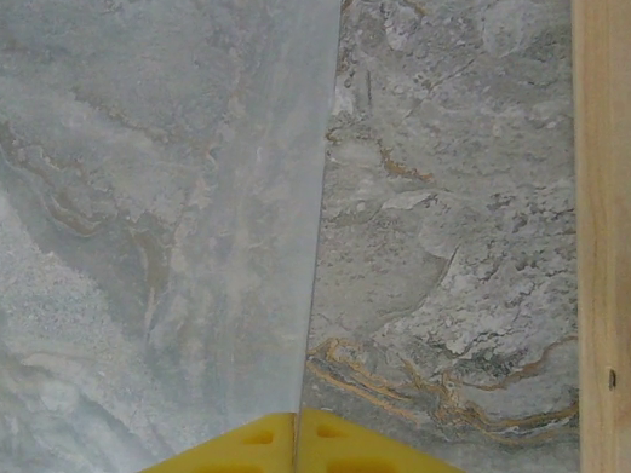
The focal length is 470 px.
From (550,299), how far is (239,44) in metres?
0.129

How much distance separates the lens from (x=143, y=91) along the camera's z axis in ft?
0.596

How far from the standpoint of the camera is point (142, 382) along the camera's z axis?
0.186m

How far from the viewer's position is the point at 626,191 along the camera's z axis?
12.5 centimetres

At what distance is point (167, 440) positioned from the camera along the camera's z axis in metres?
0.182

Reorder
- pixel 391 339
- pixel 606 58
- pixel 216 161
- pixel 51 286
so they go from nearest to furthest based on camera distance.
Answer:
pixel 606 58, pixel 391 339, pixel 216 161, pixel 51 286

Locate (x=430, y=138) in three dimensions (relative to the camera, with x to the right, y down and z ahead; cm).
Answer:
(3.4, -2.9, 14.3)

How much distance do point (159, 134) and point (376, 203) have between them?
0.292ft

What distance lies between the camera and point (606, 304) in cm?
12.7

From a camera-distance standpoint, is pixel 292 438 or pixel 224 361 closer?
pixel 292 438

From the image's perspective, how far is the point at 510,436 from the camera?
13.6 centimetres

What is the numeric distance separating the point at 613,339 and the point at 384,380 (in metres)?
0.064

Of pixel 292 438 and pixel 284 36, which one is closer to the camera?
pixel 292 438

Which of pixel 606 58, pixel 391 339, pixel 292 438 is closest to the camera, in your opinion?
pixel 292 438

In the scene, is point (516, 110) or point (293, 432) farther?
point (516, 110)

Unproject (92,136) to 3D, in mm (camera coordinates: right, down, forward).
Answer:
(-92, -42, 192)

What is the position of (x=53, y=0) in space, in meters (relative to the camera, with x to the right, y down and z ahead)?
(-0.112, -0.101, 0.198)

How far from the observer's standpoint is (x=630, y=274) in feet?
0.410

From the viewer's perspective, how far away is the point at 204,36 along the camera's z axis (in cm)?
17.1

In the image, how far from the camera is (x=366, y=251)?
15.1 cm

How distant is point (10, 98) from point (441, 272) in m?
0.204

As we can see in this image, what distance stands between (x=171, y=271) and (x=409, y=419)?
0.101 metres

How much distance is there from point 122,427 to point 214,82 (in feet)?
0.473
